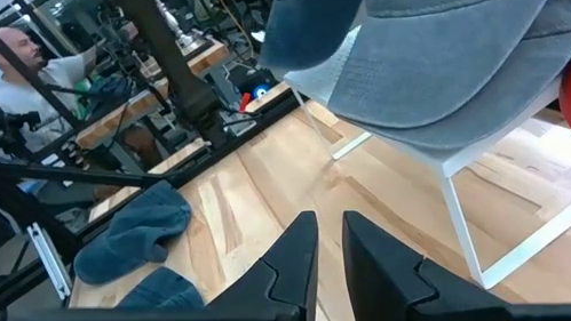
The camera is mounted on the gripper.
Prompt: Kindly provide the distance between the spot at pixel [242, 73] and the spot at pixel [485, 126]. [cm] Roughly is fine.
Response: Approx. 247 cm.

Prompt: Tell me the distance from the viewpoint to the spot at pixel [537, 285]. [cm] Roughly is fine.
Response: Approx. 30 cm.

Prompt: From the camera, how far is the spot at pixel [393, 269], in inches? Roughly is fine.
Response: Approx. 3 in.

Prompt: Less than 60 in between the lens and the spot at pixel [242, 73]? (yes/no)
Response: No.

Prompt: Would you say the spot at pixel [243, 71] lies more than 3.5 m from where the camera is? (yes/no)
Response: No.

